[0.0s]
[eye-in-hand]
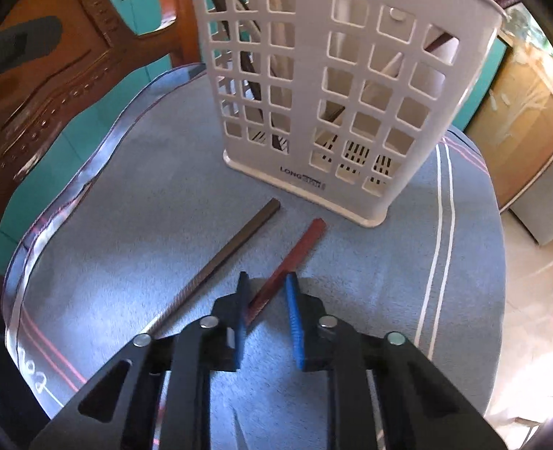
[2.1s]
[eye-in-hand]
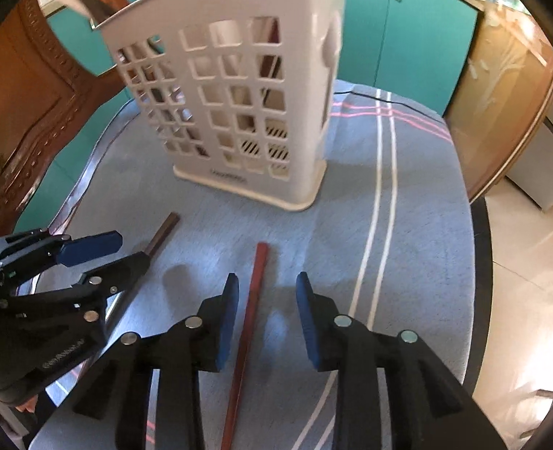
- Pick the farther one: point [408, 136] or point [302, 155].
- point [408, 136]
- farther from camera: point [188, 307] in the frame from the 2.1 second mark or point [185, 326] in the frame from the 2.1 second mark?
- point [188, 307] in the frame from the 2.1 second mark
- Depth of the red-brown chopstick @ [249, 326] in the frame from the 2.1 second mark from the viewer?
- 12.0 centimetres
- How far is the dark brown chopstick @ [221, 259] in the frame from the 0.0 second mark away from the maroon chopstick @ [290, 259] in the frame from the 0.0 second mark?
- 3.6 centimetres
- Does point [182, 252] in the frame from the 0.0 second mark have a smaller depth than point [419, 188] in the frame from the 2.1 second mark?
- yep
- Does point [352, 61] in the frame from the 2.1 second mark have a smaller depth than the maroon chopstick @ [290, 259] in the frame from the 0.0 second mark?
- nope
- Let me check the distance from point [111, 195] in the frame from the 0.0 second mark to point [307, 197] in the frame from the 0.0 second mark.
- 13.6 centimetres
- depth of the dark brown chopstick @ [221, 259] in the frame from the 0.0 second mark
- 11.5 centimetres
